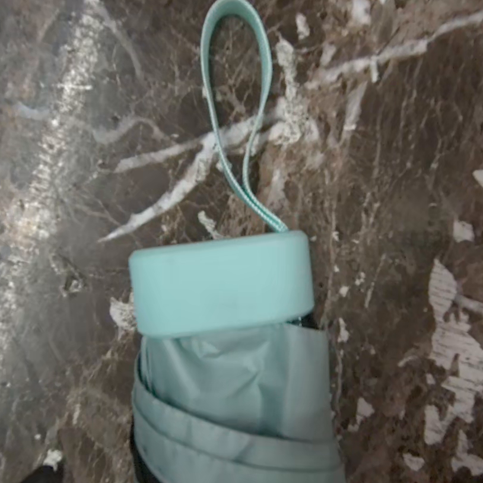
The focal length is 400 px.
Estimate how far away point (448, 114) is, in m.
0.147
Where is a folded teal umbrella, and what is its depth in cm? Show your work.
Location: (236, 427)
Edge pixels: (137, 321), (313, 303)
Apparent span = sqrt((313 - 137)^2 + (321 - 303)^2) = 177 px
Physical span: about 5.1 cm
Distance = focal length * physical span / apparent span = 400 * 5.1 / 177 = 11.5 cm
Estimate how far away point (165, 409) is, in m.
0.108
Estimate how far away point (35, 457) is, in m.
0.137
